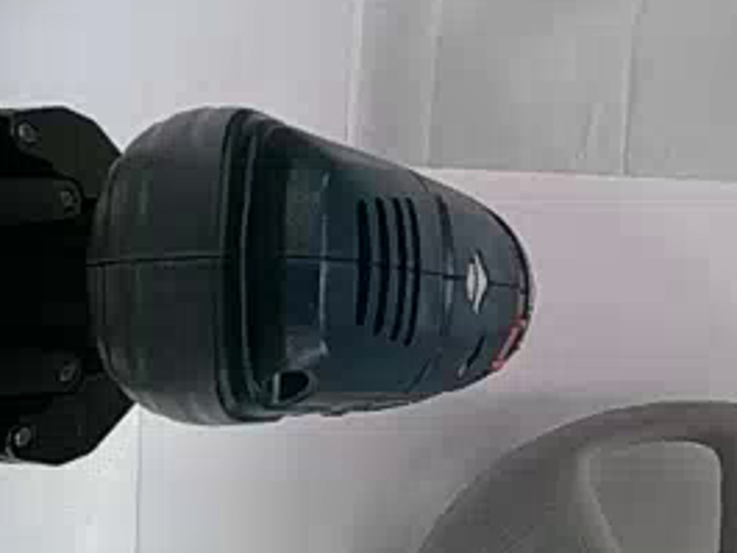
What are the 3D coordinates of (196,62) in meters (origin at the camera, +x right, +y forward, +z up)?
(-0.112, 0.401, 0.140)

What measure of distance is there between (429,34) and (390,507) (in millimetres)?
736

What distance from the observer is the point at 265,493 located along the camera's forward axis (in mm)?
334

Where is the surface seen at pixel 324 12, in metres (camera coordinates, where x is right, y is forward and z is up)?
(-0.050, 0.707, 0.308)

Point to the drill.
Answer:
(349, 273)

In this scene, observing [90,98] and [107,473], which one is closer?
[90,98]

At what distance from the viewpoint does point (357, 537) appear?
1.071ft

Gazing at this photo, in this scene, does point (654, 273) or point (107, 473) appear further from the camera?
point (107, 473)

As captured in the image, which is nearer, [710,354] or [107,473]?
[710,354]

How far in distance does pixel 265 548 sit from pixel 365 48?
73.8 cm

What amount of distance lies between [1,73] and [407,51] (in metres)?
0.713

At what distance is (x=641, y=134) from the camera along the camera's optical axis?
839 mm

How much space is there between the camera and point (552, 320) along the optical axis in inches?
12.01

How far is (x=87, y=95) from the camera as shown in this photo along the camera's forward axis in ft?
0.969

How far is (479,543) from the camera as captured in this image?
0.249 m

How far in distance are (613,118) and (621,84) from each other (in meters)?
0.049

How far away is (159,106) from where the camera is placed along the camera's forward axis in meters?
0.358

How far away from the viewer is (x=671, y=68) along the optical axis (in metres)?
0.831
